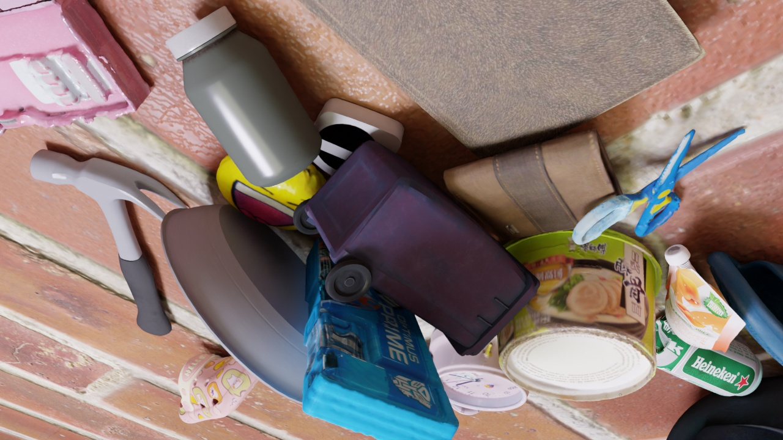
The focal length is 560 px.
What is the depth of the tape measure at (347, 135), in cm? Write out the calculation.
Endpoints: (317, 128), (404, 128)
Physical size ≈ 6.5 cm
Size in pixels = 404 − 317 = 87 px
Depth = focal length × physical size ÷ size in pixels = 560 × 6.5 ÷ 87 = 41.8 cm
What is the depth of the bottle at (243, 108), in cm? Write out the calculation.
Endpoints: (197, 21), (295, 175)
Physical size ≈ 11.9 cm
Size in pixels = √((295 − 197)² + (175 − 21)²) = 183 px
Depth = focal length × physical size ÷ size in pixels = 560 × 11.9 ÷ 183 = 36.4 cm
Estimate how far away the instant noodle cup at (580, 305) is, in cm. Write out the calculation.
Endpoints: (568, 230), (568, 399)
Physical size ≈ 14.1 cm
Size in pixels = 399 − 230 = 169 px
Depth = focal length × physical size ÷ size in pixels = 560 × 14.1 ÷ 169 = 46.7 cm
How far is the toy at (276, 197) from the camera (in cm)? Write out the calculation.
Endpoints: (216, 171), (325, 181)
Physical size ≈ 8.9 cm
Size in pixels = √((325 − 216)² + (181 − 171)²) = 109 px
Depth = focal length × physical size ÷ size in pixels = 560 × 8.9 ÷ 109 = 45.7 cm
